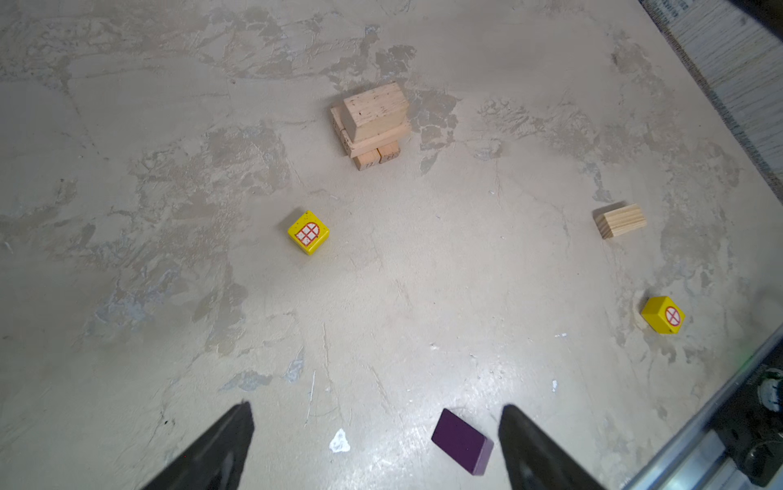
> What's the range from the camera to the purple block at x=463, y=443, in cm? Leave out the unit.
24.1
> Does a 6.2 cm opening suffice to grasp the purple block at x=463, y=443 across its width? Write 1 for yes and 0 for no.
1
